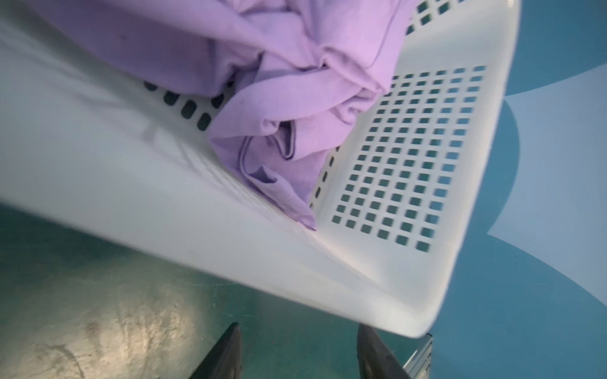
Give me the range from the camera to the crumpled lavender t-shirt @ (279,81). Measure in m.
The depth is 0.108m.
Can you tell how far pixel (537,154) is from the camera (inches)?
Its depth is about 12.3in.
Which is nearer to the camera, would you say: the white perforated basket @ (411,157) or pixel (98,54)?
That would be pixel (98,54).
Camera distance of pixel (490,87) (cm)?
Pixel (490,87) sits about 16.4cm away.
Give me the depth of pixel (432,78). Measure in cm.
19.2cm or so.
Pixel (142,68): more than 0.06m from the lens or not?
Yep
